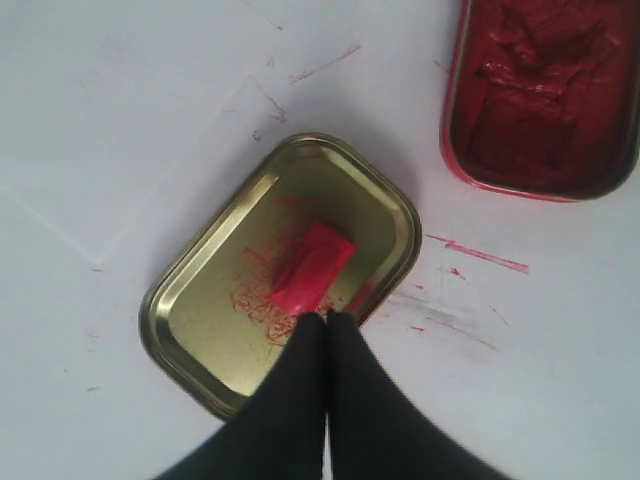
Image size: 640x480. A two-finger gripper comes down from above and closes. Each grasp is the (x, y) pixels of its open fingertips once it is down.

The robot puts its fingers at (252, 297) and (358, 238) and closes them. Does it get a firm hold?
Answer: Yes

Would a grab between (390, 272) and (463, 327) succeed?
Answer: No

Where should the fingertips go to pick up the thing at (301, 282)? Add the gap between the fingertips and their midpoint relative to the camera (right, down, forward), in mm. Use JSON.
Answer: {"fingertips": [[276, 246], [348, 300]], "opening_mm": 40, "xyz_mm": [-3, 25, 218]}

